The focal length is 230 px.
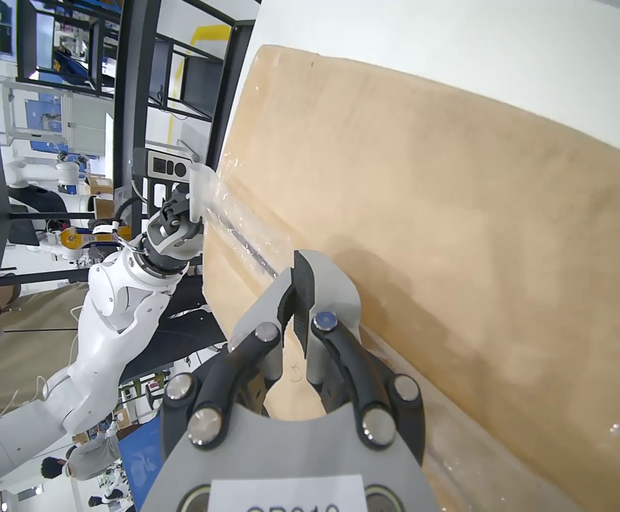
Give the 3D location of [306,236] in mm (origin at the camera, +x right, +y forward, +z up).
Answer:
(2, 137, 10)

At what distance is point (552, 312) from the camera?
0.067 meters

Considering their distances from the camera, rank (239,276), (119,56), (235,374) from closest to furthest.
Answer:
1. (235,374)
2. (239,276)
3. (119,56)

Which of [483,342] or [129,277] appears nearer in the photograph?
[483,342]

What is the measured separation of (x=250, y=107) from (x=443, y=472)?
228mm

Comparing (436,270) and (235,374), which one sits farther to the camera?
(436,270)

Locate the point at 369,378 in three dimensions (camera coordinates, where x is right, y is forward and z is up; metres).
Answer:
(0.019, 0.065, -0.035)

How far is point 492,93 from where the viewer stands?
0.185m

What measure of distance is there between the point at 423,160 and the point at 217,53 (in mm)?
1875

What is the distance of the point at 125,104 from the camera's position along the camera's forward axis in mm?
612

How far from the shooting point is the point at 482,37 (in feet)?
0.601

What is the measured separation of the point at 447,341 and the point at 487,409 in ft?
0.089

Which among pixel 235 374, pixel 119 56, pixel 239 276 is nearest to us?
pixel 235 374

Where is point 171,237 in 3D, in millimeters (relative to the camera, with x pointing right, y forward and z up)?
(-137, 242, 16)

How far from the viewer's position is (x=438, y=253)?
0.091 metres

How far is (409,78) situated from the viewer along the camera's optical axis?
91mm

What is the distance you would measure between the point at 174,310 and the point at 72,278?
327 mm

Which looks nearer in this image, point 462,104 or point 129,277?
point 462,104

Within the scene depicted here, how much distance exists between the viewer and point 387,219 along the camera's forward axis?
103 millimetres

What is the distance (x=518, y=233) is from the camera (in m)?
0.072

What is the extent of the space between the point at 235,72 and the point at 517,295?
98.1cm

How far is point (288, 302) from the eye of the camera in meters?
0.102
